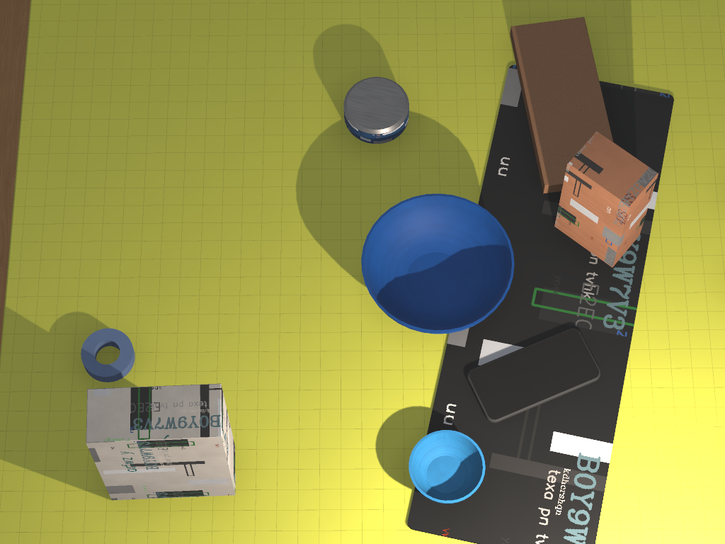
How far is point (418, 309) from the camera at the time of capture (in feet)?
7.343

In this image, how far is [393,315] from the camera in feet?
7.230

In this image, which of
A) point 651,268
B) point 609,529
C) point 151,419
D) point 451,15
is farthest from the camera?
point 451,15

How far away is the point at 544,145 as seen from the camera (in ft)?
7.591

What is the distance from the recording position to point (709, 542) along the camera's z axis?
2121 millimetres

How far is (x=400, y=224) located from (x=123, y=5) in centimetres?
51.0

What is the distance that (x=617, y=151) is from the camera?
214.0 centimetres

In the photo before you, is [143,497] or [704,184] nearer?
[143,497]

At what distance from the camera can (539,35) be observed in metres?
2.382

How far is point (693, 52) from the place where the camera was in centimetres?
239.9

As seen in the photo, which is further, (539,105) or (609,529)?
(539,105)

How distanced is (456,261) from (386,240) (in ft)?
0.306

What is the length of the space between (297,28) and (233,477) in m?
0.641

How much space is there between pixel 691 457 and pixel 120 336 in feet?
2.333

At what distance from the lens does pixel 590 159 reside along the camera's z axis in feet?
7.008

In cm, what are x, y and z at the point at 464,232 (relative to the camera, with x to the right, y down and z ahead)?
(12.8, -5.0, 226.7)

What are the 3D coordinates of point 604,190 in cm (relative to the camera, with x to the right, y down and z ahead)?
(28.6, -9.6, 212.0)

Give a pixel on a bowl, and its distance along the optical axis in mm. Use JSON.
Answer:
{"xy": [437, 263], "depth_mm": 2266}

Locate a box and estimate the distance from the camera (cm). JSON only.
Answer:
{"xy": [604, 198], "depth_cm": 213.6}
